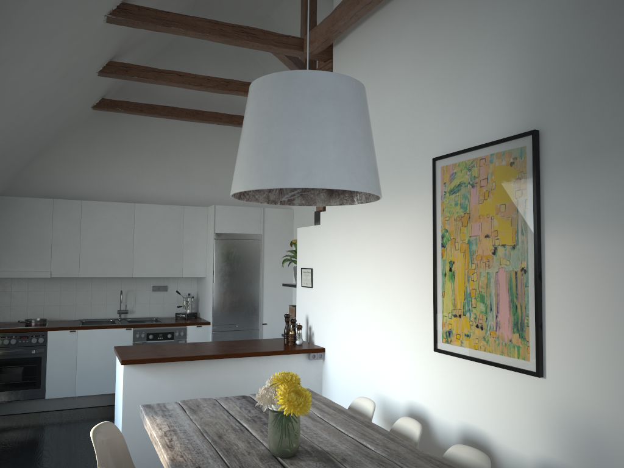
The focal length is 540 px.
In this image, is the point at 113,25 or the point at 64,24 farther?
the point at 113,25

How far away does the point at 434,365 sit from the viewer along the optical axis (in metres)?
3.30

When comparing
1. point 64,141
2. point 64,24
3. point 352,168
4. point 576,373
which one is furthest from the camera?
point 64,141

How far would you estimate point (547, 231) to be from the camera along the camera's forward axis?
256 cm

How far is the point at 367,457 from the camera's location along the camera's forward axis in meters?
2.42

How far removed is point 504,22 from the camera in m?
2.85

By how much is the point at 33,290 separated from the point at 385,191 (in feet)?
15.8

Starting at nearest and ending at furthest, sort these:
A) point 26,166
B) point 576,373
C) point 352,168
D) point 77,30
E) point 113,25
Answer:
point 352,168 < point 576,373 < point 77,30 < point 113,25 < point 26,166

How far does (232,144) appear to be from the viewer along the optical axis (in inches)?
301

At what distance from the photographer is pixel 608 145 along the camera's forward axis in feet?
7.48

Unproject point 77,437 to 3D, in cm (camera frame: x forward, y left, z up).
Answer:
(505, 219, -190)

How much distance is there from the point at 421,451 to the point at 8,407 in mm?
5036

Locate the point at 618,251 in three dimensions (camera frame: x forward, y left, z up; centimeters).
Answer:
(223, -126, -7)

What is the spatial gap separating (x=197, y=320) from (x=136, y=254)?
1.12 metres

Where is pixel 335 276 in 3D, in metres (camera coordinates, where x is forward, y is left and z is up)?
(4.57, -0.20, -0.36)

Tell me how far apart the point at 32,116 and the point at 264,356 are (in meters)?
2.88

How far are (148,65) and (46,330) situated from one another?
3627 millimetres

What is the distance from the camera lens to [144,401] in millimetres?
4114

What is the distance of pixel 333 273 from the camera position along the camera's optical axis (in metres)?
4.60

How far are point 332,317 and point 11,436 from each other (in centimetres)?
326

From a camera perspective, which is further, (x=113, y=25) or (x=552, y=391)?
(x=113, y=25)

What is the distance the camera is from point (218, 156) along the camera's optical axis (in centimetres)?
755

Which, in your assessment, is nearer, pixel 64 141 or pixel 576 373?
pixel 576 373
